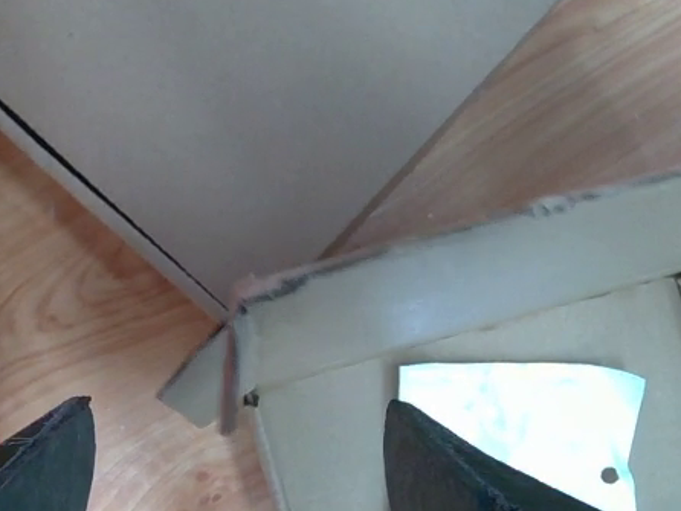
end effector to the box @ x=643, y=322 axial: 4in
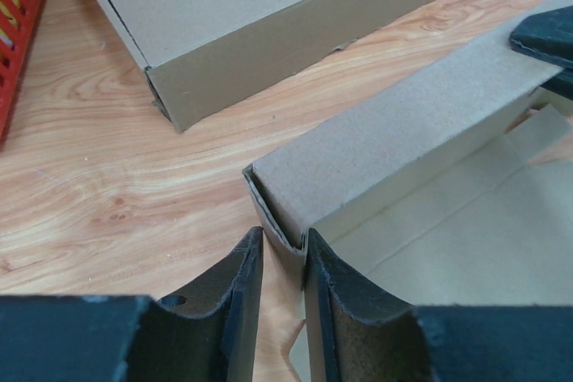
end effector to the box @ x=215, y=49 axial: 5in
